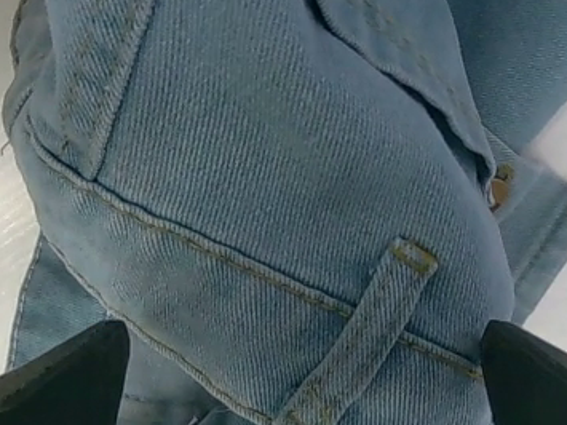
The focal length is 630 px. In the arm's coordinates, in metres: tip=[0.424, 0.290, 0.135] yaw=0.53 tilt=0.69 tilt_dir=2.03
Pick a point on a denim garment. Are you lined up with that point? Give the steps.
Denim garment: at (262, 162)
Going straight down, the gripper lands at: (302, 334)
Error right in the picture ≈ -0.008 m
Error up in the picture ≈ 0.042 m
Picture right, in the arm's axes = (cos(yaw), sin(yaw)) = (cos(0.53), sin(0.53)) = (0.863, 0.506)
Picture up, in the arm's axes = (-sin(yaw), cos(yaw)) = (-0.506, 0.863)
Move = error right × picture right + error up × picture up = -0.008 × (0.863, 0.506) + 0.042 × (-0.506, 0.863) = (-0.028, 0.032) m
Goal = tip + move = (0.424, 0.290) + (-0.028, 0.032) = (0.396, 0.322) m
Length of the move = √((-0.028)² + 0.032²) = 0.043 m
Lined up (within 0.02 m)? 0.043 ≥ 0.02, so no
